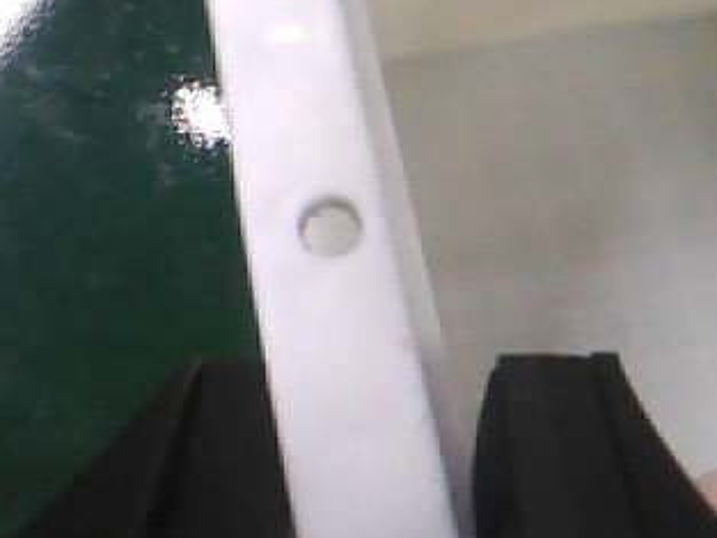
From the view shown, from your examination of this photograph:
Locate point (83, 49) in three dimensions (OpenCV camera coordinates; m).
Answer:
(-0.102, -0.082, 0.417)

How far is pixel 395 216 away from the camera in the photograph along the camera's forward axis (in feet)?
0.364

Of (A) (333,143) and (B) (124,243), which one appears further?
(B) (124,243)

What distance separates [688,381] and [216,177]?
17.7 cm

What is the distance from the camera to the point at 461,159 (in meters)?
0.344

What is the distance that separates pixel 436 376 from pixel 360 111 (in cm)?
2.7

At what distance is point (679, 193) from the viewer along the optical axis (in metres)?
0.341

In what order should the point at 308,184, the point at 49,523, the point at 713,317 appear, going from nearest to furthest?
the point at 49,523 → the point at 308,184 → the point at 713,317

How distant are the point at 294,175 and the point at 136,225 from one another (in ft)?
0.954

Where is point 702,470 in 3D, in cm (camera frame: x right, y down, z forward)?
(9.8, 5.7, 33.0)

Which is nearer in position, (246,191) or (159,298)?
(246,191)

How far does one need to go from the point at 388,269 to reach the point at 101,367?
0.278 metres

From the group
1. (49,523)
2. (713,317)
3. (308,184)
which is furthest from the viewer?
(713,317)

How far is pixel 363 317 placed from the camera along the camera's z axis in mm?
104

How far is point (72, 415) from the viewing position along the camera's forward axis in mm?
364

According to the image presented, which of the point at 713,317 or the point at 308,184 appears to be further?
the point at 713,317

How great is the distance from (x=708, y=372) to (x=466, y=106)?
0.346ft

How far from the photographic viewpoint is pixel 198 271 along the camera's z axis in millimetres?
387

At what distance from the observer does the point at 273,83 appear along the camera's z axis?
110 mm

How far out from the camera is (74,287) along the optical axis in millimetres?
380

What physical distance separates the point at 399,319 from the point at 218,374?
1.8cm

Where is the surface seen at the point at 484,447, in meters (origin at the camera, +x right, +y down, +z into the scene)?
(0.011, 0.016, 0.103)

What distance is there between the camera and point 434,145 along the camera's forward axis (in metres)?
0.346
